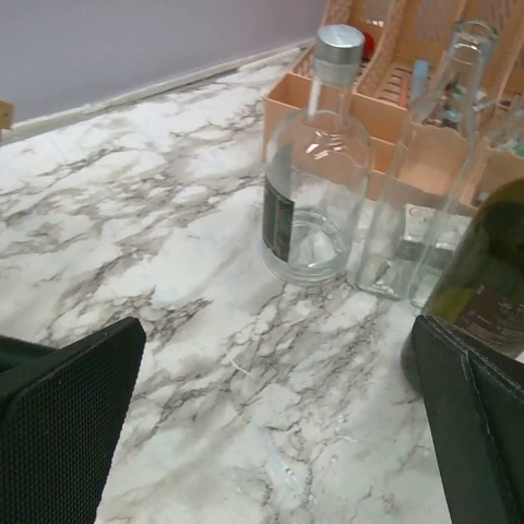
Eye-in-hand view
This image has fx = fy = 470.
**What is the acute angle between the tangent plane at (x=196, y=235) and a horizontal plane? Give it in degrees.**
0°

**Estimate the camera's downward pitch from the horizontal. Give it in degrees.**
52°

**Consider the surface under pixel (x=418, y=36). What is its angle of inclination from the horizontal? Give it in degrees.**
90°

